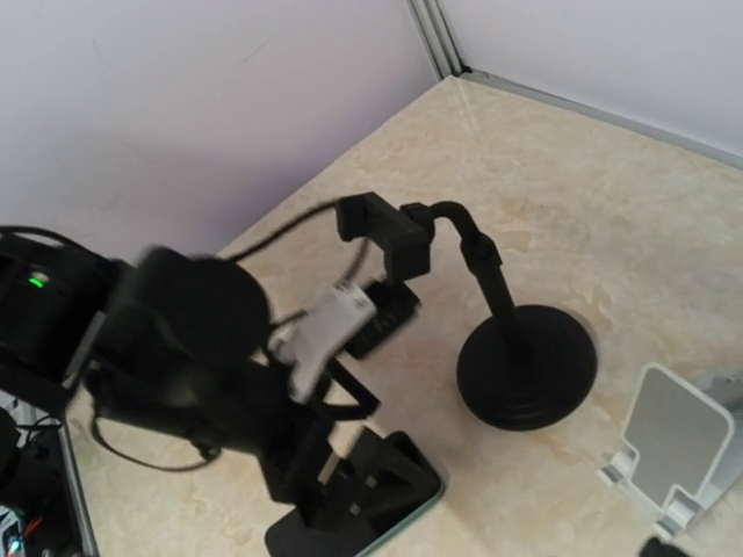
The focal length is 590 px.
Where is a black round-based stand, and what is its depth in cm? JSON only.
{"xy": [523, 391], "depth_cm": 44.0}
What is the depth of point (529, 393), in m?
0.436
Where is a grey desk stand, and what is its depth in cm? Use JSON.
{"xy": [679, 461], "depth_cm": 31.5}
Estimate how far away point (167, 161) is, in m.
0.735
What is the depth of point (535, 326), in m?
0.474
